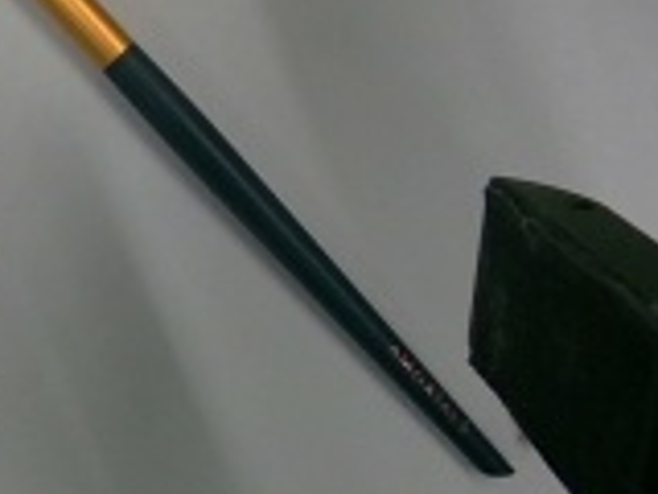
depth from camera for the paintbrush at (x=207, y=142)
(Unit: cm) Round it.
~15 cm.
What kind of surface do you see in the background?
A plain, smooth grey surface.
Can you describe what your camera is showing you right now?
A slim, dark tapered handle with a gold metallic section at the top left lies diagonally across a plain grey surface, with small lettering near its lower end. A dark, blocky object, possibly part of my gripper, comes in from the right edge. The picture is somewhat blurry.
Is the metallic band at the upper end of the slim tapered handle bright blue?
No, the metallic band is gold.
